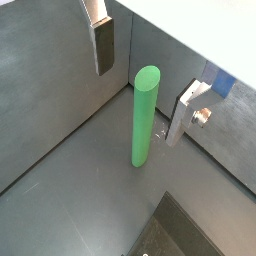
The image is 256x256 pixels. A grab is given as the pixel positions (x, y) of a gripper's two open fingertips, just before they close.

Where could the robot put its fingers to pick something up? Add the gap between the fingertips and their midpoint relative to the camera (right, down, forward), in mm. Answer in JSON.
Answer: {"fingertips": [[126, 96], [164, 103]], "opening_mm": 54, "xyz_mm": [29, -31, 224]}

